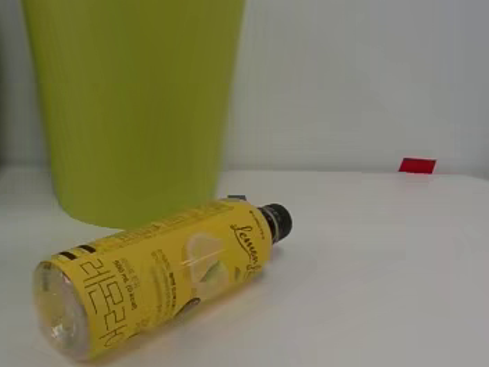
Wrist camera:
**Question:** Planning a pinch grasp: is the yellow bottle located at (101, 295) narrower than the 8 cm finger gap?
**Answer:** Yes

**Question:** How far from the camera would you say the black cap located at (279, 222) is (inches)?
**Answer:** 16.6 in

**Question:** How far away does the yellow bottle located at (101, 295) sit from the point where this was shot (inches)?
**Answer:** 11.6 in

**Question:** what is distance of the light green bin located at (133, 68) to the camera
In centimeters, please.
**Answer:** 41.2 cm

